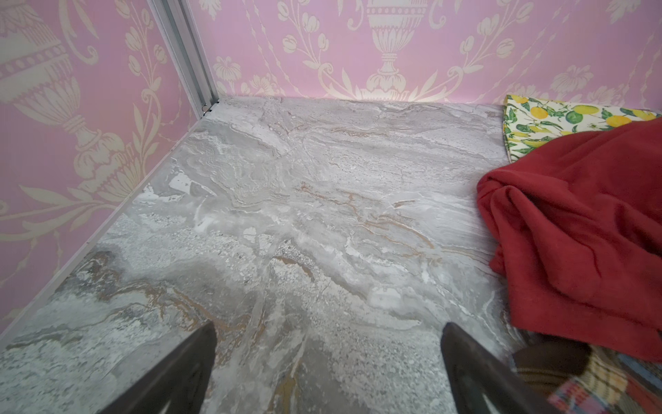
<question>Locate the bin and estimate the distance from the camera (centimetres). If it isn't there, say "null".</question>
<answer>null</answer>
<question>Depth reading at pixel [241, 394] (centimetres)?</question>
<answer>Its depth is about 13.4 centimeters.</answer>
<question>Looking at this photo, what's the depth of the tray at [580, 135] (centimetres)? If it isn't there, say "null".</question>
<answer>null</answer>
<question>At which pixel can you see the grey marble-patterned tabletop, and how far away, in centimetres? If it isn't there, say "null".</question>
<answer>[287, 200], 23.3 centimeters</answer>
